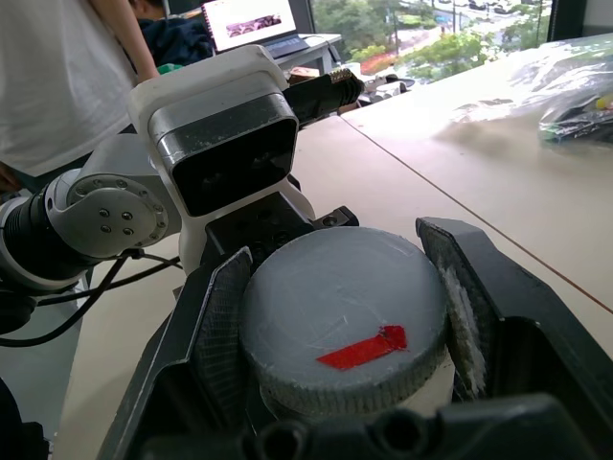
Tell me the distance from the viewpoint to the lid at pixel (x=344, y=317).
About 8.2 cm

How far is pixel (x=35, y=197) from me, looking through this camera?
About 22.0 cm

Tell me if pixel (x=504, y=98) is nearer to the camera than 30 cm. (yes/no)
No

How far apart, point to point, are pixel (x=35, y=197) and the lid at pixel (x=344, y=317)?
About 21.9 cm

Note to self: check how much farther pixel (x=472, y=116) is from the camera than pixel (x=233, y=347).
About 46.5 cm

